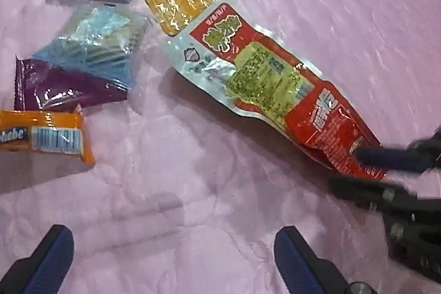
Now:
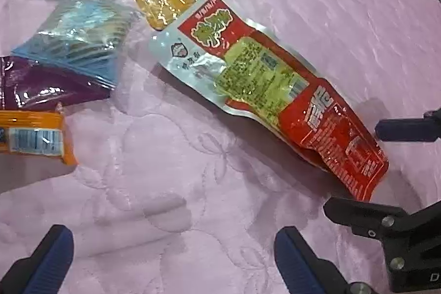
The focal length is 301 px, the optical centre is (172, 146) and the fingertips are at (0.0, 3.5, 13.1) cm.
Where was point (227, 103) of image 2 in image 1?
[237, 105]
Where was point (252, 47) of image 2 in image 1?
[260, 52]
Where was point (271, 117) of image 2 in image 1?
[278, 118]
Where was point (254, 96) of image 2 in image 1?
[262, 98]
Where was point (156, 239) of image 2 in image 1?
[170, 232]
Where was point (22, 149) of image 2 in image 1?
[44, 148]
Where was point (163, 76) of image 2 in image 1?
[177, 80]
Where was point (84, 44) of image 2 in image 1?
[101, 49]
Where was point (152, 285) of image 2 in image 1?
[165, 277]
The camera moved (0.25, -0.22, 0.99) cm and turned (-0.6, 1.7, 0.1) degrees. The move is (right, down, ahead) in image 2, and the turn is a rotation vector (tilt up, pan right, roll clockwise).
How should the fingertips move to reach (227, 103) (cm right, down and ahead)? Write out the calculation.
Same point in image 1: (237, 105)
Lens distortion: small
With the camera's turn undone = (237, 105) rotated by (0.6, -1.7, -0.1) degrees = (228, 102)
Disparity in x = 228 - 227 = 1 px, too small to triangulate
Depth ≈ 17.5 cm
Right of the camera = (x - centre x) · depth / focal length = (227 - 172) · 17.5 / 301 = 3.2 cm
Down from the camera = (y - centre y) · depth / focal length = (103 - 146) · 17.5 / 301 = -2.5 cm
From the fingertips = (right, down, depth) - fingertips = (3.2, -2.5, 17.5) - (0.0, 3.5, 13.1) = (3.2, -6.0, 4.4) cm
Between the fingers? no
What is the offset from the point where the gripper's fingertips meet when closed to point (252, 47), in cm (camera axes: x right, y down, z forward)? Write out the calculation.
Same point in image 1: (260, 52)
Lens distortion: small
With the camera's turn undone = (260, 52) rotated by (0.6, -1.7, -0.1) degrees = (250, 49)
Disparity in x = 250 - 252 = -2 px, too small to triangulate
Depth ≈ 19.1 cm
Right of the camera ≈ 5.4 cm
Down from the camera ≈ -6.7 cm
From the fingertips = (right, down, depth) - fingertips = (5.4, -6.7, 19.1) - (0.0, 3.5, 13.1) = (5.4, -10.2, 6.0) cm
Between the fingers? no
